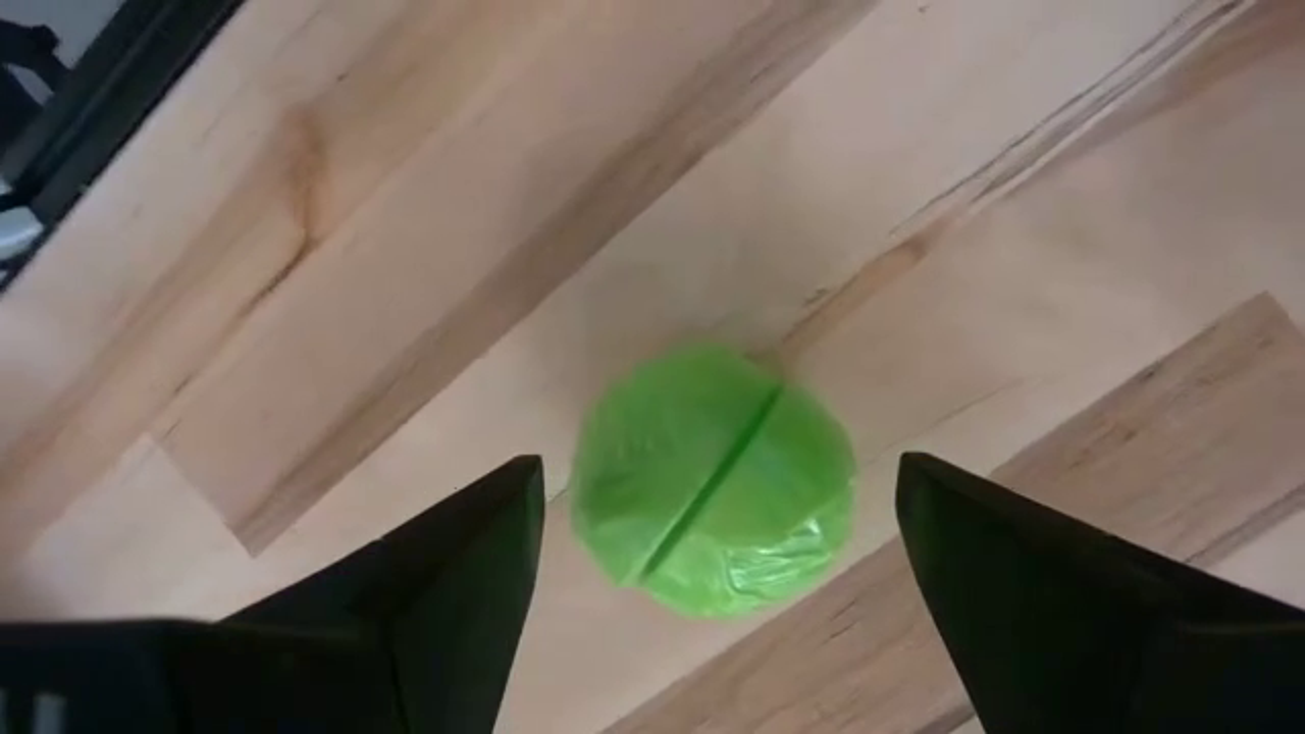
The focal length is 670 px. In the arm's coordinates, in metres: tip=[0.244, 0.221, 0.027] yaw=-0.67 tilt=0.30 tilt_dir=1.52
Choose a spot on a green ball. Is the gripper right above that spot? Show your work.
Green ball: pixel (714, 469)
Going straight down, the gripper lands at: (731, 472)
Offset right in the picture ~ -0.003 m
Offset up in the picture ~ 0.000 m
Picture right, in the arm's axes = (cos(yaw), sin(yaw)) = (cos(-0.67), sin(-0.67)) = (0.784, -0.621)
Picture up, in the arm's axes = (-sin(yaw), cos(yaw)) = (0.621, 0.784)
Move = offset right * picture right + offset up * picture up = -0.003 * (0.784, -0.621) + 0.000 * (0.621, 0.784) = (-0.002, 0.002) m
New position = tip + move = (0.244, 0.221) + (-0.002, 0.002) = (0.242, 0.223) m
Distance to move = sqrt((-0.002)**2 + 0.002**2) = 0.003 m
Lined up (within 0.02 m)? 0.003 < 0.02, so yes
